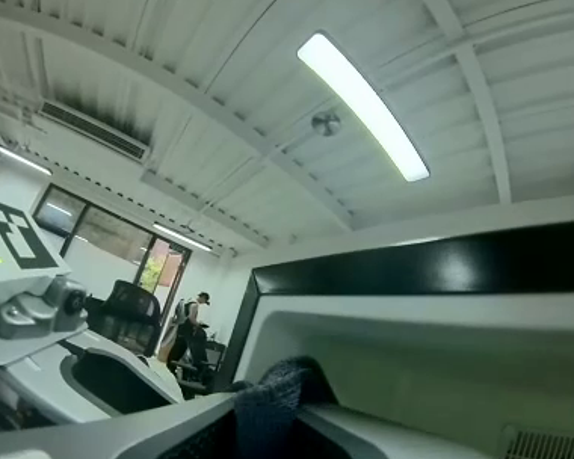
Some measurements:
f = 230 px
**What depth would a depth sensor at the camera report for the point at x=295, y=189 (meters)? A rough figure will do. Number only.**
2.7

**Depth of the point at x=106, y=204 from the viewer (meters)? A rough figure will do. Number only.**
3.5

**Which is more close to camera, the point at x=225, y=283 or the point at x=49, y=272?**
point at x=49, y=272

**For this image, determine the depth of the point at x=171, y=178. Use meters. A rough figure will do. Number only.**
3.2

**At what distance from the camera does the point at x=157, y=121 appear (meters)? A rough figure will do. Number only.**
2.2

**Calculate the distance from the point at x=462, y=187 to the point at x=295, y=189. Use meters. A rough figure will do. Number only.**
1.7

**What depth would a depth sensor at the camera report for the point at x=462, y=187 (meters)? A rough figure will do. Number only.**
2.0

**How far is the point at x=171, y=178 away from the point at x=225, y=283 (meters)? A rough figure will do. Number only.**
2.2

